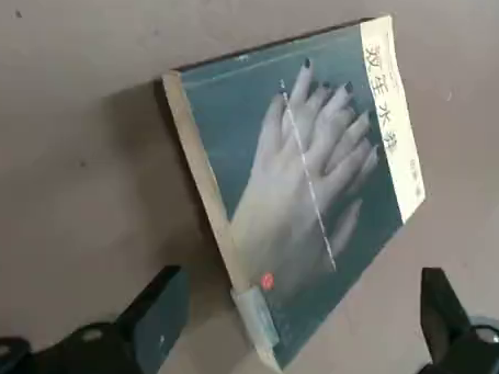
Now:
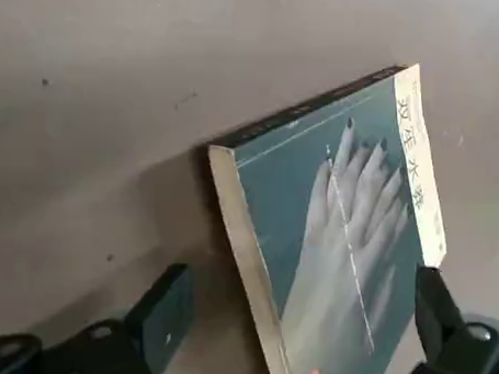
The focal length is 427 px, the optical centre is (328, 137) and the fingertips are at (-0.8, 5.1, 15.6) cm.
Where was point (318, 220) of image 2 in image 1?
[271, 145]
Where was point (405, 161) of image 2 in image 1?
[374, 106]
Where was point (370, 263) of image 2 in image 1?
[331, 193]
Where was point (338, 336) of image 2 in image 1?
[294, 249]
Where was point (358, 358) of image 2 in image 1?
[317, 273]
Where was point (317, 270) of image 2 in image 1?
[270, 188]
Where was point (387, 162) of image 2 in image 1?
[353, 105]
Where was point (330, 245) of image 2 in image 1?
[285, 168]
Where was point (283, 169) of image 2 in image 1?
[233, 96]
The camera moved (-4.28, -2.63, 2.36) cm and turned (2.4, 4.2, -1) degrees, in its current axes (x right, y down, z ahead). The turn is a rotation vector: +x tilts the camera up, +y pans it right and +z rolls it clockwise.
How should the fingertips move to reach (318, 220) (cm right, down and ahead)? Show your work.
Same point in image 1: (271, 145)
Lens distortion: small
Without the rotation = (271, 145) rotated by (-2.4, -4.2, 1) degrees = (238, 162)
Disparity in x = 238 - 318 = -80 px
Pixels from centre = 238 - 328 = -90 px
Depth = (focal length · move right - pixels from centre · move ahead) / disparity = (427 · (-4.28) - (-90) · 2.36) / (-80) = (-1827.56 - (-212.4)) / (-80) = -1615.16 / (-80) = 20.2 cm
Right of the camera = (x - centre x) · depth / focal length = (318 - 328) · 20.2 / 427 = -0.5 cm
Down from the camera = (y - centre y) · depth / focal length = (220 - 137) · 20.2 / 427 = 3.9 cm
From the fingertips = (right, down, depth) - fingertips = (-0.5, 3.9, 20.2) - (-0.8, 5.1, 15.6) = (0.3, -1.2, 4.6) cm
Between the fingers? no
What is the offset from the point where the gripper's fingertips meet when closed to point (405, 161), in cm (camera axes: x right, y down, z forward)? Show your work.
Same point in image 1: (374, 106)
Lens distortion: small
Without the rotation = (374, 106) rotated by (-2.4, -4.2, 1) degrees = (343, 125)
Disparity in x = 343 - 405 = -62 px
Pixels from centre = 343 - 328 = 15 px
Depth = (focal length · move right - pixels from centre · move ahead) / disparity = (427 · (-4.28) - 15 · 2.36) / (-62) = (-1827.56 - 35.4) / (-62) = -1862.96 / (-62) = 30.0 cm
Right of the camera = (x - centre x) · depth / focal length = (405 - 328) · 30.0 / 427 = 5.4 cm
Down from the camera = (y - centre y) · depth / focal length = (161 - 137) · 30.0 / 427 = 1.7 cm
From the fingertips = (right, down, depth) - fingertips = (5.4, 1.7, 30.0) - (-0.8, 5.1, 15.6) = (6.2, -3.4, 14.4) cm
Between the fingers? no
